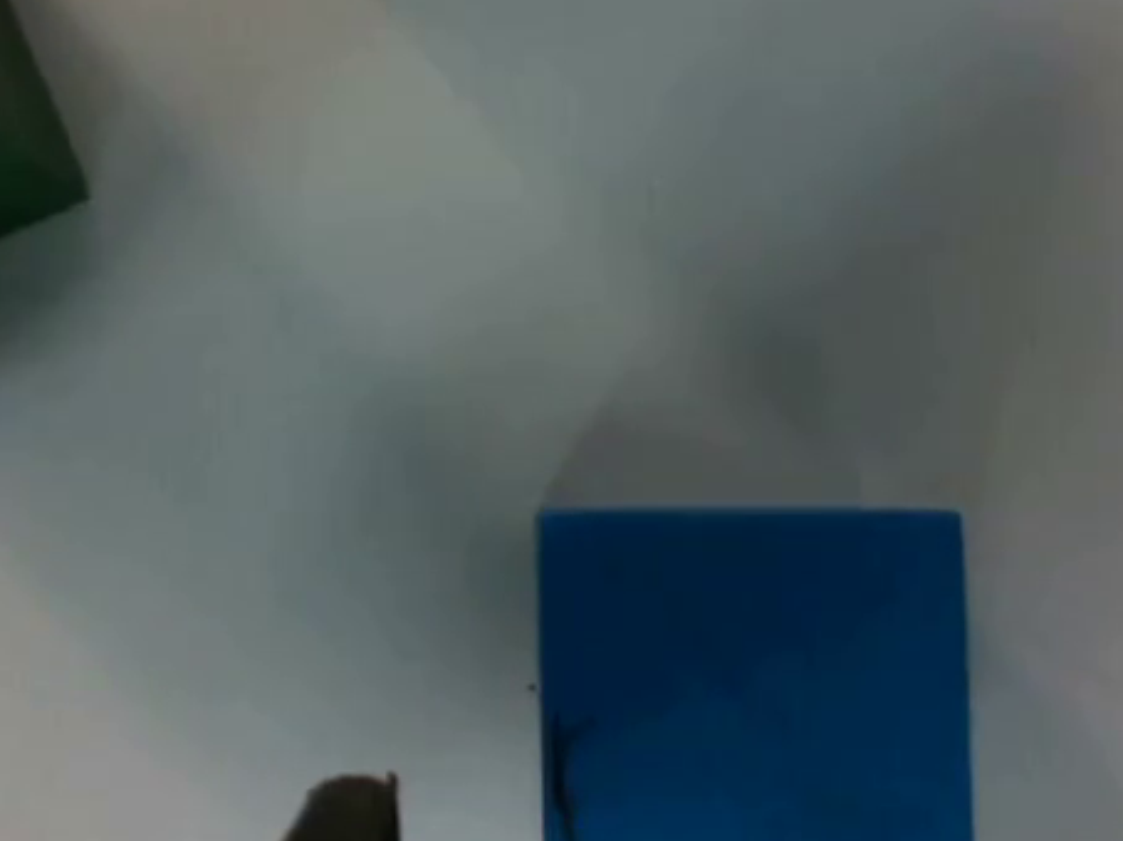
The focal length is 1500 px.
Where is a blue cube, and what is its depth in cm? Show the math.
Position in the image: (758, 678)
Edge pixels: (545, 728), (968, 728)
Size in the image = 968 - 545 = 423 px
True size ≈ 4.7 cm
Distance from the camera = focal length × true size / size in the image = 1500 × 4.7 / 423 = 16.7 cm
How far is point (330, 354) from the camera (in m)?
0.224
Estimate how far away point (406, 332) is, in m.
0.223
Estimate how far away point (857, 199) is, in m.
0.221
